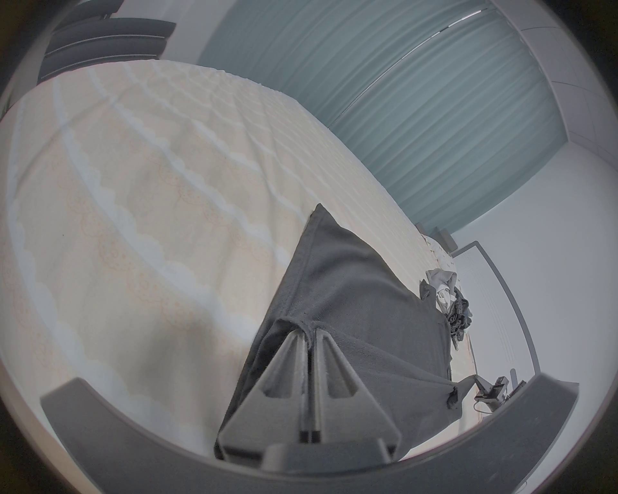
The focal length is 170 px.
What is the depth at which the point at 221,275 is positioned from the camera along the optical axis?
111mm

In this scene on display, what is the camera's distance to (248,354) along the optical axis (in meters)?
0.094

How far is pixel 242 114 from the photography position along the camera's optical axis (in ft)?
0.883

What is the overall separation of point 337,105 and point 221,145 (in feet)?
4.952

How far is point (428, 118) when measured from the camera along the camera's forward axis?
1.009 meters

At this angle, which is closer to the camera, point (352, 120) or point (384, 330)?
point (384, 330)

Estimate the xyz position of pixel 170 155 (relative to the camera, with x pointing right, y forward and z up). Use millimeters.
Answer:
(-134, 121, 89)

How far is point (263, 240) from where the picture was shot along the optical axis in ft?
0.500

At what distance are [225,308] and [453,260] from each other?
77.61 inches

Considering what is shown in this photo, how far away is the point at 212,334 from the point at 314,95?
173.3 centimetres

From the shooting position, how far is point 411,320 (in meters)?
0.266

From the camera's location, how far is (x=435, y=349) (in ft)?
0.956

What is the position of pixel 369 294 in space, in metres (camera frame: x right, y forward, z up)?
(0.081, 0.210, -0.063)

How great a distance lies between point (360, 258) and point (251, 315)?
0.174 m

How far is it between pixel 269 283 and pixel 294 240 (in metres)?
0.064

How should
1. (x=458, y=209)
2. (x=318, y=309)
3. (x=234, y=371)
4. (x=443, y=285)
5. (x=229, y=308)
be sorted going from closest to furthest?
(x=234, y=371) → (x=229, y=308) → (x=318, y=309) → (x=443, y=285) → (x=458, y=209)

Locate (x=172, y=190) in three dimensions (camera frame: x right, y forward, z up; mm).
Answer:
(-113, 111, 47)

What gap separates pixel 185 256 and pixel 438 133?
1.857 metres

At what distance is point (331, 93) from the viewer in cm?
110.7

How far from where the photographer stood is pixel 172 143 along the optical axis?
12.7 cm

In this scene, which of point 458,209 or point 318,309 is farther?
point 458,209

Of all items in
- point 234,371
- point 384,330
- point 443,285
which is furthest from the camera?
point 443,285

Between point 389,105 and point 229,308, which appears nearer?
point 229,308
